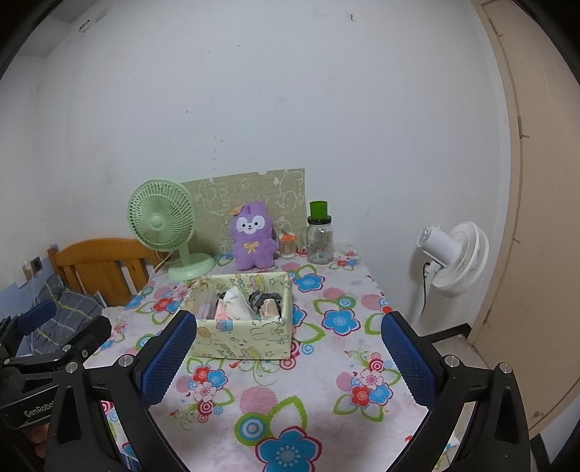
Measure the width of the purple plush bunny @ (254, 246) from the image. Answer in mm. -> roughly 125 millimeters
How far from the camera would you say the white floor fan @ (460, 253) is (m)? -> The camera is 0.605 meters from the white floor fan @ (460, 253).
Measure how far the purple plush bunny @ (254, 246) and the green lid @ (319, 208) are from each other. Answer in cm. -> Around 22.1 centimeters.
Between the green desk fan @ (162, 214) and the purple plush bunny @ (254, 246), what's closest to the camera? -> It looks like the green desk fan is nearer.
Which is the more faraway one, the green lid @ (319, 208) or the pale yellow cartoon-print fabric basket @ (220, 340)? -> The green lid is further away.
